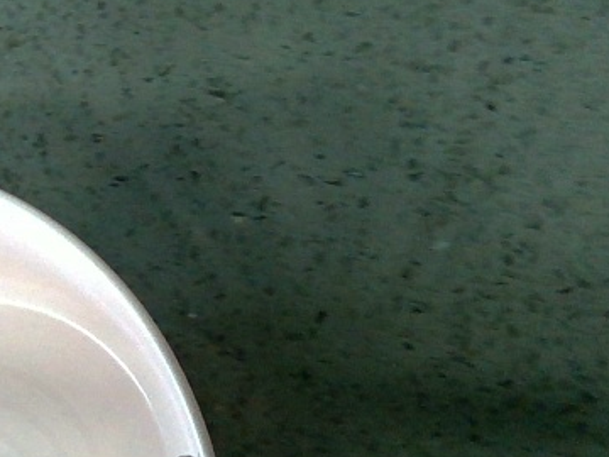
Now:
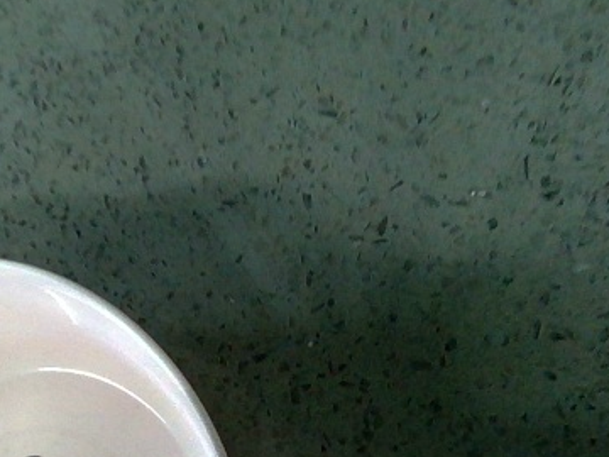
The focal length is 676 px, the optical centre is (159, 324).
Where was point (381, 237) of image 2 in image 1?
[261, 214]
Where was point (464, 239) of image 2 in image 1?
[337, 217]
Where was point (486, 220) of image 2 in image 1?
[357, 199]
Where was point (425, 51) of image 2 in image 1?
[309, 36]
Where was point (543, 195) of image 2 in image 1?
[410, 176]
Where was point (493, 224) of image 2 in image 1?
[363, 202]
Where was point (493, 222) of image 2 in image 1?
[363, 201]
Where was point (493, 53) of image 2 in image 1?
[371, 40]
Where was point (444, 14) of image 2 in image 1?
[328, 0]
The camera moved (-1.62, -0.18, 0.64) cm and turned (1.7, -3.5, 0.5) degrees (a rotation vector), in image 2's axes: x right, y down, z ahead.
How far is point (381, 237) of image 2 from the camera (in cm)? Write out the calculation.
Same point in image 1: (261, 214)
Lens distortion: small
With the camera's turn undone = (261, 214) rotated by (-1.7, 3.5, -0.5) degrees = (302, 232)
Parallax in x = 302 - 381 = -79 px
Pixels from centre = 302 - 159 = 143 px
Depth = (focal length × move right - pixels from centre × move ahead) / parallax = (676 × (-1.62) - 143 × 0.64) / (-79) = (-1095.12 - 91.52) / (-79) = -1186.64 / (-79) = 15.0 cm
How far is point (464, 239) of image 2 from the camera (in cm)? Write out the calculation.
Same point in image 1: (337, 217)
Lens distortion: small
With the camera's turn undone = (337, 217) rotated by (-1.7, 3.5, -0.5) degrees = (380, 234)
Parallax in x = 380 - 464 = -84 px
Pixels from centre = 380 - 159 = 221 px
Depth = (focal length × move right - pixels from centre × move ahead) / parallax = (676 × (-1.62) - 221 × 0.64) / (-84) = (-1095.12 - 141.44) / (-84) = -1236.56 / (-84) = 14.7 cm
